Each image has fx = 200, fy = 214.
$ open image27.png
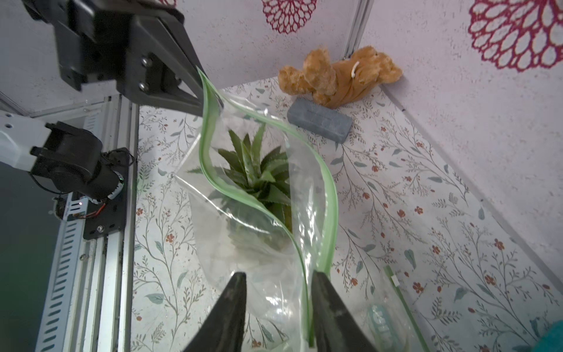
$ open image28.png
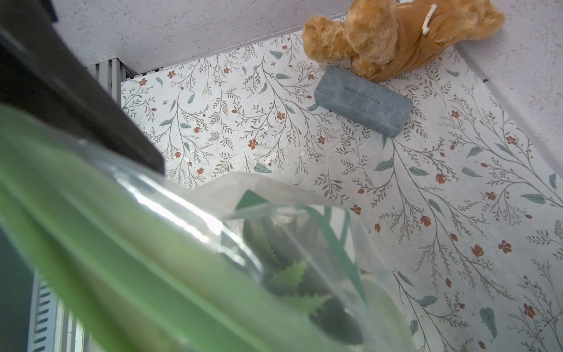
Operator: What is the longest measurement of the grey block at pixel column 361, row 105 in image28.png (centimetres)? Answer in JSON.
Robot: {"value_cm": 16.4}
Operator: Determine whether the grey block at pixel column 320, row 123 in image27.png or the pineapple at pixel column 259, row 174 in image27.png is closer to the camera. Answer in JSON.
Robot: {"value": "pineapple"}
